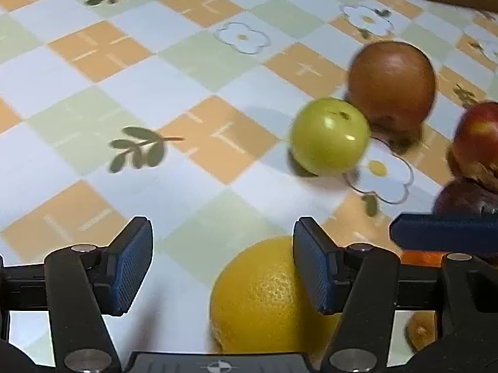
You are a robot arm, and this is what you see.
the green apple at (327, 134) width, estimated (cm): 4.5
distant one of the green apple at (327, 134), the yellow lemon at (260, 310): green apple
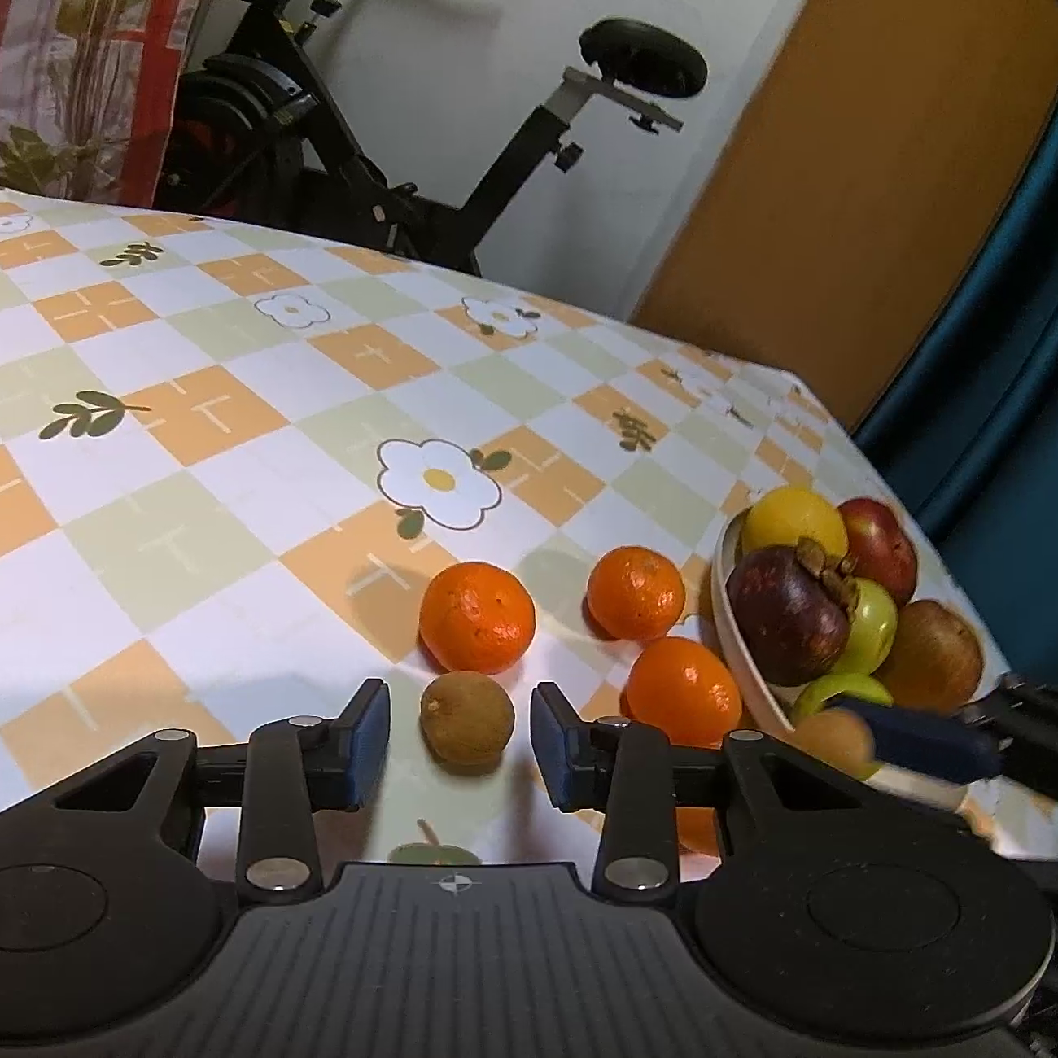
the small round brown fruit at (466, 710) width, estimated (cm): 2.6
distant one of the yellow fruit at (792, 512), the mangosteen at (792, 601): yellow fruit
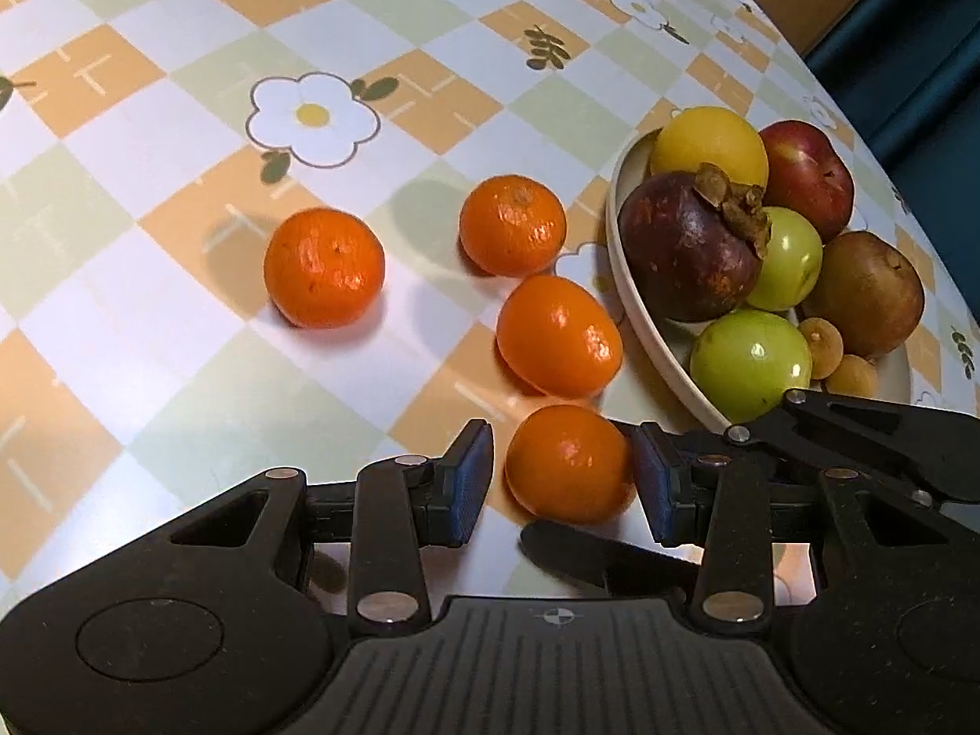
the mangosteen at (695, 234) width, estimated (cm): 5.3
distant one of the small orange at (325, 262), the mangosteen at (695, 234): mangosteen
